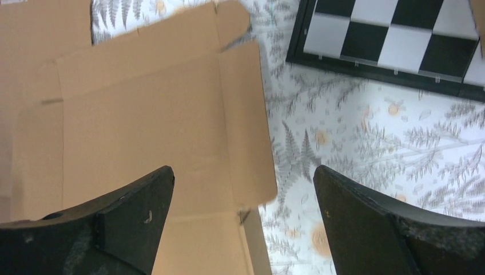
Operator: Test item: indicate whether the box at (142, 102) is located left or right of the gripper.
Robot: left
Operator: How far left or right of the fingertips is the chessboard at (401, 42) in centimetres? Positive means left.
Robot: -14.5
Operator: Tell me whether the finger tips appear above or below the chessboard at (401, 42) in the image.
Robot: below
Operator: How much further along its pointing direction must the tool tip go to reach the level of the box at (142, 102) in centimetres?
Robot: 15.3
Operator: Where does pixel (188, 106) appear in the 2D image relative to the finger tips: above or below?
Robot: above
